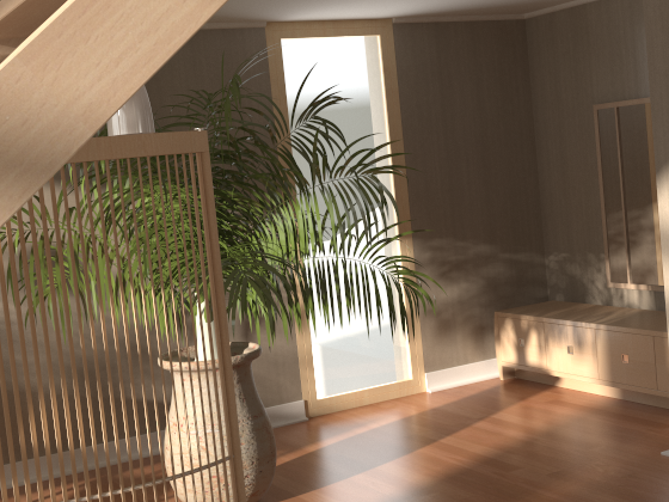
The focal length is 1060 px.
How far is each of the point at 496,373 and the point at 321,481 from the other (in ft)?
7.57

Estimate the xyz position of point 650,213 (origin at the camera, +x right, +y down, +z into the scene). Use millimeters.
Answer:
(1907, -228, 6443)

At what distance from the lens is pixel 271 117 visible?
20.7 feet

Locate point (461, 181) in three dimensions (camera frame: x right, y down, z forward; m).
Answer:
(0.84, -0.46, 6.99)

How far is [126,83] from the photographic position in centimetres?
119

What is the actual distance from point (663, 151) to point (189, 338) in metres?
2.80

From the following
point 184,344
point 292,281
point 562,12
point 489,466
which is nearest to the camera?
point 292,281

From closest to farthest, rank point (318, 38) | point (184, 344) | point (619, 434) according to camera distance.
point (619, 434)
point (184, 344)
point (318, 38)

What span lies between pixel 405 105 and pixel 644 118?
1459 millimetres

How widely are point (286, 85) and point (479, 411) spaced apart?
2.25 meters

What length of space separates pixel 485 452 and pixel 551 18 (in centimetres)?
308

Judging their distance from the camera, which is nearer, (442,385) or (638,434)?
(638,434)

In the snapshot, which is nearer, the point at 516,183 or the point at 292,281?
the point at 292,281

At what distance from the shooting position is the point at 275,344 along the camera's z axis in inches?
250

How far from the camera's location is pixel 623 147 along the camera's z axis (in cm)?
657

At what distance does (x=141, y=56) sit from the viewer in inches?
46.9

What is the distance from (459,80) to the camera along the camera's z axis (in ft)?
22.9

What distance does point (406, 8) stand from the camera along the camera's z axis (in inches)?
249

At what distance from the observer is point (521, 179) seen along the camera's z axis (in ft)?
23.7

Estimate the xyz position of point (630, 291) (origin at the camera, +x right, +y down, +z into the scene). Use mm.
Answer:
(1853, 251, 6693)

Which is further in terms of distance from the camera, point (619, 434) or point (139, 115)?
point (619, 434)

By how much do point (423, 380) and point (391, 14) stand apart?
7.65ft

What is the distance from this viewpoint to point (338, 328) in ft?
21.6
